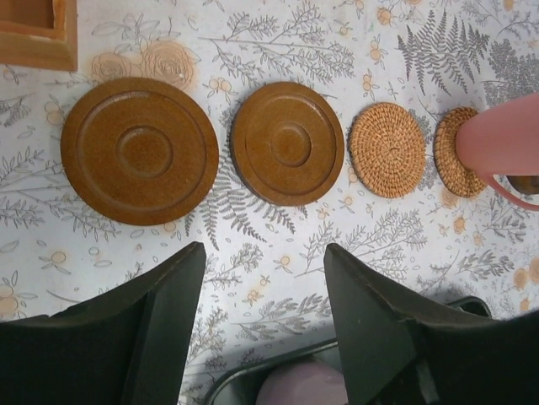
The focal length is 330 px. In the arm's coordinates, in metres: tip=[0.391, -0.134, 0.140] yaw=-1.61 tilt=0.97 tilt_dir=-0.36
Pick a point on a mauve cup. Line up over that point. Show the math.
Mauve cup: at (312, 383)
Going straight down, the gripper lands at: (199, 232)
Error right in the picture ≈ 0.076 m
Error up in the picture ≈ -0.116 m
Picture right, in the arm's axes = (cos(yaw), sin(yaw)) = (cos(-1.61), sin(-1.61)) = (-0.039, -0.999)
Picture up, in the arm's axes = (-sin(yaw), cos(yaw)) = (0.999, -0.039)
Move = error right × picture right + error up × picture up = 0.076 × (-0.039, -0.999) + (-0.116) × (0.999, -0.039) = (-0.119, -0.071) m
Target = tip + move = (0.391, -0.134) + (-0.119, -0.071) = (0.272, -0.205) m
Length of the move = √((-0.119)² + (-0.071)²) = 0.139 m
Lined up before the move (within 0.02 m)? 0.139 ≥ 0.02, so no
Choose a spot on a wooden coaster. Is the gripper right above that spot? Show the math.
Wooden coaster: at (141, 149)
Going straight down, the gripper lands at: (199, 232)
Error right in the picture ≈ -0.045 m
Error up in the picture ≈ 0.062 m
Picture right, in the arm's axes = (cos(yaw), sin(yaw)) = (cos(-1.61), sin(-1.61)) = (-0.039, -0.999)
Picture up, in the arm's axes = (-sin(yaw), cos(yaw)) = (0.999, -0.039)
Move = error right × picture right + error up × picture up = -0.045 × (-0.039, -0.999) + 0.062 × (0.999, -0.039) = (0.064, 0.043) m
Target = tip + move = (0.391, -0.134) + (0.064, 0.043) = (0.455, -0.091) m
Length of the move = √(0.064² + 0.043²) = 0.077 m
Lined up (within 0.02 m)? 0.077 ≥ 0.02, so no
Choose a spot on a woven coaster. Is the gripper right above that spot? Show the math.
Woven coaster: at (386, 138)
Going straight down, the gripper lands at: (199, 232)
Error right in the picture ≈ 0.189 m
Error up in the picture ≈ 0.092 m
Picture right, in the arm's axes = (cos(yaw), sin(yaw)) = (cos(-1.61), sin(-1.61)) = (-0.039, -0.999)
Picture up, in the arm's axes = (-sin(yaw), cos(yaw)) = (0.999, -0.039)
Move = error right × picture right + error up × picture up = 0.189 × (-0.039, -0.999) + 0.092 × (0.999, -0.039) = (0.085, -0.192) m
Target = tip + move = (0.391, -0.134) + (0.085, -0.192) = (0.476, -0.326) m
Length of the move = √(0.085² + (-0.192)²) = 0.210 m
Lined up (within 0.02 m)? 0.210 ≥ 0.02, so no
